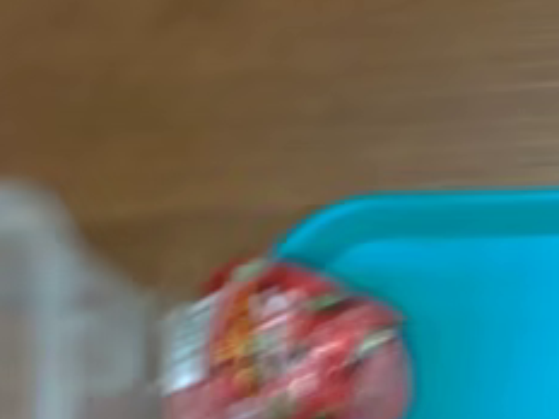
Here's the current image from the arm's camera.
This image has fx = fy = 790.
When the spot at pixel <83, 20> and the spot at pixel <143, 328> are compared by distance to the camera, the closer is the spot at pixel <143, 328>.
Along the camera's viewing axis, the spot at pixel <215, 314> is 11 inches out.
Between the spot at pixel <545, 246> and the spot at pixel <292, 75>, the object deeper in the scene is the spot at pixel <292, 75>.
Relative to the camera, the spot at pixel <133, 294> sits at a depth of 12 inches.
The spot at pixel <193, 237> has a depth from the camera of 12 inches.
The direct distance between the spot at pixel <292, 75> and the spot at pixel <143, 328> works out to 5 inches.
